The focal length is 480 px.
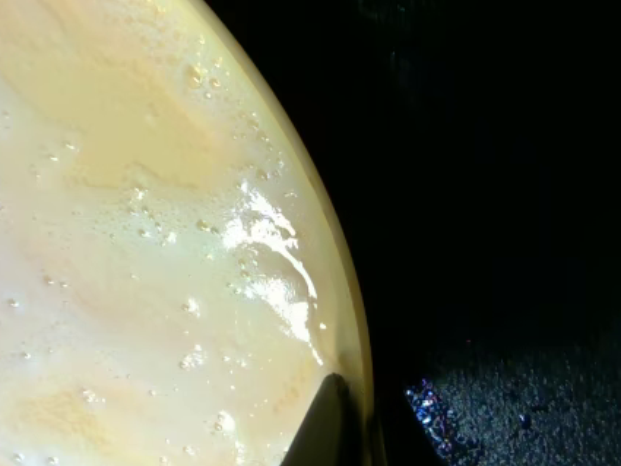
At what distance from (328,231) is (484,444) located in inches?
2.27

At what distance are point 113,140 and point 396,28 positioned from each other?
58 mm

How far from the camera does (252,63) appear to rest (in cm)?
8.5

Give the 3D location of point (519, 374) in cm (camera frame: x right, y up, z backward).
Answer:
(4.1, -2.8, -9.0)

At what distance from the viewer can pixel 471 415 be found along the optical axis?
97 millimetres

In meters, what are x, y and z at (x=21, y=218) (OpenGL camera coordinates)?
(-0.063, 0.003, -0.108)

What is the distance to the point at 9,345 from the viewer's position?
120mm

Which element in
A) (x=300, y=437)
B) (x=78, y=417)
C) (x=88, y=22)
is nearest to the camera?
(x=300, y=437)

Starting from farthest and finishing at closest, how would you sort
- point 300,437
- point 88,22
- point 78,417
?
point 78,417, point 88,22, point 300,437

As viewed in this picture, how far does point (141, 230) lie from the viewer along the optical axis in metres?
0.099

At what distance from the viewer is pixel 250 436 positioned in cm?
10.7

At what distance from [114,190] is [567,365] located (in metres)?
0.095

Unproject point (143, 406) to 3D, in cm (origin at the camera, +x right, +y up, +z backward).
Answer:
(-3.9, -4.1, -11.4)

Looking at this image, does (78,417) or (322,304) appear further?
(78,417)

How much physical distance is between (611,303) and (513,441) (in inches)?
1.44

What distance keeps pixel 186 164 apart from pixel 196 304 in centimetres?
2.9

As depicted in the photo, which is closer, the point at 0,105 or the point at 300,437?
the point at 300,437

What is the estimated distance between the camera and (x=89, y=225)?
0.103 metres

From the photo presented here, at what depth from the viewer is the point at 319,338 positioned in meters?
0.093

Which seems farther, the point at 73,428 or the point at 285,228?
the point at 73,428

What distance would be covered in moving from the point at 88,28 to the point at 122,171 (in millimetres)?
26

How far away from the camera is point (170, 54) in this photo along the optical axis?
0.284 ft

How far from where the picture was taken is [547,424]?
0.300 feet
